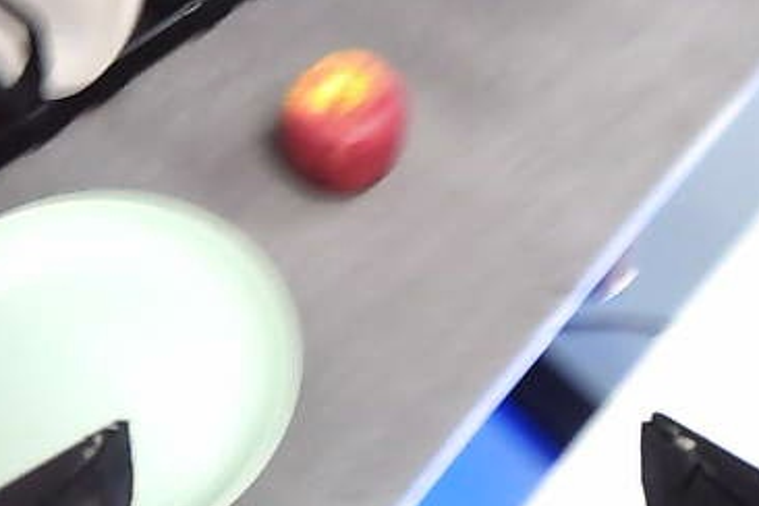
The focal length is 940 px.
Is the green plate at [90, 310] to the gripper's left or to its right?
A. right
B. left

B. left

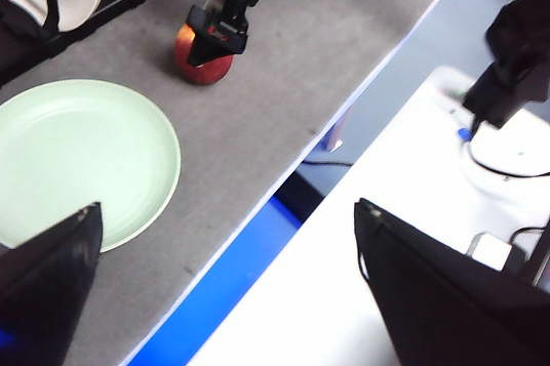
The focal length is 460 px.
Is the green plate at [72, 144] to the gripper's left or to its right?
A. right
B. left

B. left

